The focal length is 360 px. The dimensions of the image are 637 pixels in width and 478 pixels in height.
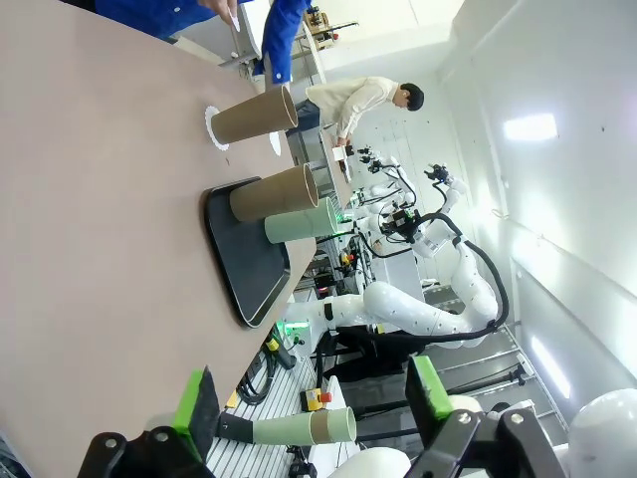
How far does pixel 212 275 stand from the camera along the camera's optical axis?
56.2 centimetres

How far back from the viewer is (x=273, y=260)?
833 mm

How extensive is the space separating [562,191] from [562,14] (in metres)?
1.567

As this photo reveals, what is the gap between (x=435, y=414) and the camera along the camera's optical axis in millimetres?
95

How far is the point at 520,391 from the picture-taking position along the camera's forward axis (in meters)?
3.355

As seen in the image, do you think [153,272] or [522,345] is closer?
[153,272]

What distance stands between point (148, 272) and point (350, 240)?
8.488ft

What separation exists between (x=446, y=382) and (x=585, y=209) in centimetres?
243.3

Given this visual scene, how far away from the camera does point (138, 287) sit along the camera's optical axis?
386 mm

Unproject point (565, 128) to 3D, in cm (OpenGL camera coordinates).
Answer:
(208.0, 94.8, -240.0)

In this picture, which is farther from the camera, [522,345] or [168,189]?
[522,345]

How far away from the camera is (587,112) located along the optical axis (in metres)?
2.027

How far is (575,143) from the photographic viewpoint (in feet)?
7.584

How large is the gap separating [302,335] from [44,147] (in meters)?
1.004

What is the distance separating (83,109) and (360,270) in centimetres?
266.9

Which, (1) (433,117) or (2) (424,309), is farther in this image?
(1) (433,117)

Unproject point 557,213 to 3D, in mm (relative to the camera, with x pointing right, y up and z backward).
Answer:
(2270, 273, -2864)

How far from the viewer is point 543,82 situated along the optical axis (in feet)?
8.176

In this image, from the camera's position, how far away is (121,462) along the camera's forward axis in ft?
0.265

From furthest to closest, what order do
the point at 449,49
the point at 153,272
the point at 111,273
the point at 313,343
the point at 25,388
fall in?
the point at 449,49 → the point at 313,343 → the point at 153,272 → the point at 111,273 → the point at 25,388

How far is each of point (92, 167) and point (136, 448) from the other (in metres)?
0.351

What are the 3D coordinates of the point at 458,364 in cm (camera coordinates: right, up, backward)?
(172.3, -148.6, -399.2)

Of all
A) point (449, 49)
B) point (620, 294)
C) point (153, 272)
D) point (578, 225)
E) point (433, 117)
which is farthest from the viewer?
point (433, 117)
